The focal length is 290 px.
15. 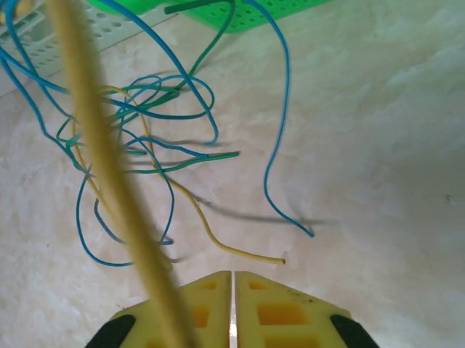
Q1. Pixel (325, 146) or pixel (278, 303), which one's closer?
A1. pixel (278, 303)

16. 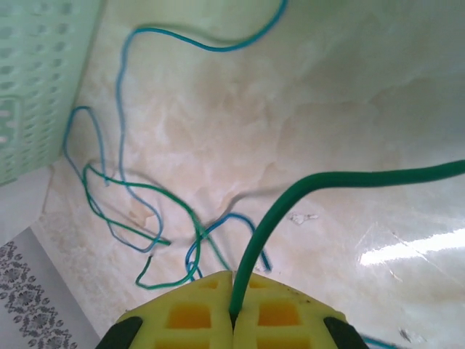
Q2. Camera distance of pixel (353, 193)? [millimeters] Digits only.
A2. 119

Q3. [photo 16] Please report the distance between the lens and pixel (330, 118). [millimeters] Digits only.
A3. 113

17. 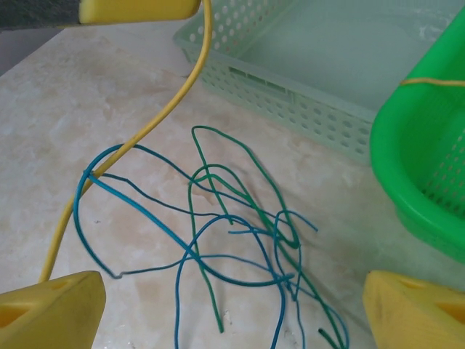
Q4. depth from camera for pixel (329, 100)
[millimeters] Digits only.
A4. 224

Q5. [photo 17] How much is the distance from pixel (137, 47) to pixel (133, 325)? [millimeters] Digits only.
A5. 355

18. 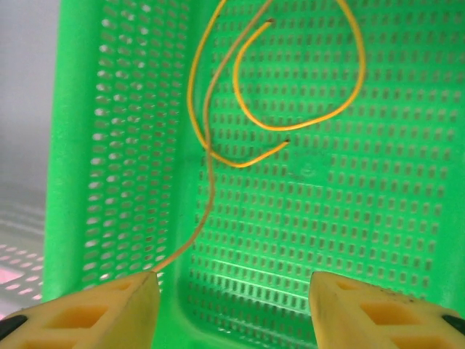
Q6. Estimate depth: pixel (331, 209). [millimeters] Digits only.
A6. 198

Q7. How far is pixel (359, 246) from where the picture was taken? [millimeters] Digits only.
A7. 193

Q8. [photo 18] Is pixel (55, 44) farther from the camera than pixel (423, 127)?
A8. yes

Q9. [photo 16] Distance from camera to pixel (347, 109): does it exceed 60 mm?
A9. yes

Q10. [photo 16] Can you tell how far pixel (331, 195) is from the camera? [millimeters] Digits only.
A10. 126

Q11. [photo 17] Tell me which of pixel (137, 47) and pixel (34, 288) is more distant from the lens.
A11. pixel (137, 47)

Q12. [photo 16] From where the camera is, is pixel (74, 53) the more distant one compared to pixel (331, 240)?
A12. yes

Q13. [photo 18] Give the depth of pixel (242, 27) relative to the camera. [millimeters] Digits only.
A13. 212

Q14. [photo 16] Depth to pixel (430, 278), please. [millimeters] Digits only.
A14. 112

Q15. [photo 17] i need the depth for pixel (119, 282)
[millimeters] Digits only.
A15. 273

